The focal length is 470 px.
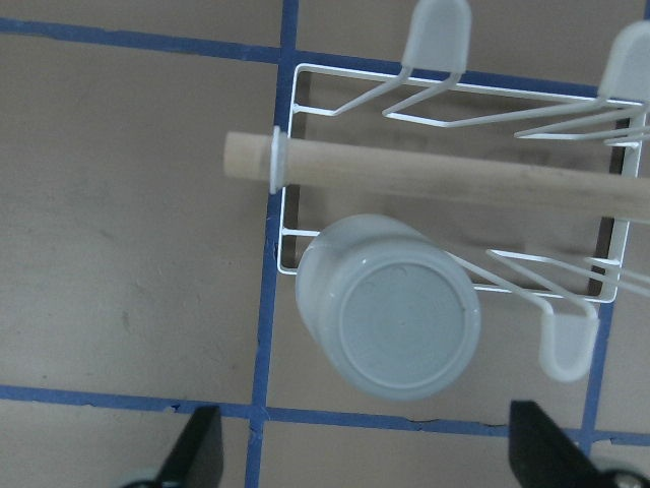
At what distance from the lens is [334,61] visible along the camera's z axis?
0.992 feet

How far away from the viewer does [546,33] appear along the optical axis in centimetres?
30.6

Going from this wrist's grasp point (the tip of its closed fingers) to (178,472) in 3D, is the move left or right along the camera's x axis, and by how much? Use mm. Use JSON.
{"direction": "left", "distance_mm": 47}

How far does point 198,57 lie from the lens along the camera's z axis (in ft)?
0.98

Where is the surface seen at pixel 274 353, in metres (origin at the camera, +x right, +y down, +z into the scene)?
(-0.036, 0.075, 0.326)

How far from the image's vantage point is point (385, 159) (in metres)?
0.14

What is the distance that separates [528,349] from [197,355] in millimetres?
231

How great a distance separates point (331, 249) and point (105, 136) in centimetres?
19.6

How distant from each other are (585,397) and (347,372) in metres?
0.26

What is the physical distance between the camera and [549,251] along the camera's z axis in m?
0.33

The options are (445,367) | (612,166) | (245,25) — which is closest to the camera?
(445,367)

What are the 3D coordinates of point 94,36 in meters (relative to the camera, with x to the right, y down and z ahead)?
(-0.146, -0.130, 0.295)

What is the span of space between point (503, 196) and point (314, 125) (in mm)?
186

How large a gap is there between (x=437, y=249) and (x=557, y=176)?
0.04m

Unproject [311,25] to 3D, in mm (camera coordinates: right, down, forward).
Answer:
(-10, -138, 300)

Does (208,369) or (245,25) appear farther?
(208,369)

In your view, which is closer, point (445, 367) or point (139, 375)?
point (445, 367)

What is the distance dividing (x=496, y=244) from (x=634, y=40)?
0.602 ft

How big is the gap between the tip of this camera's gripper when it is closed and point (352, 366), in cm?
1.6

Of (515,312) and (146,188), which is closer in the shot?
(146,188)

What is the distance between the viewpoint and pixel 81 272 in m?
0.31

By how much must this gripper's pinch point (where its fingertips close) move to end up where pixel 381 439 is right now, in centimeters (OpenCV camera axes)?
(2.7, 8.2, 17.8)

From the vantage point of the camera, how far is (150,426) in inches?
12.95

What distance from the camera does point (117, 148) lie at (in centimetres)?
30.4

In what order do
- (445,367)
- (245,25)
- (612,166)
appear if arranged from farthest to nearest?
(612,166) > (245,25) > (445,367)

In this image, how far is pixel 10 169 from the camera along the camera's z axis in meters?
0.30

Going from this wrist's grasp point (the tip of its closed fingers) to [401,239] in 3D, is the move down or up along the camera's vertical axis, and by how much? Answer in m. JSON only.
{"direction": "up", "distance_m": 0.059}
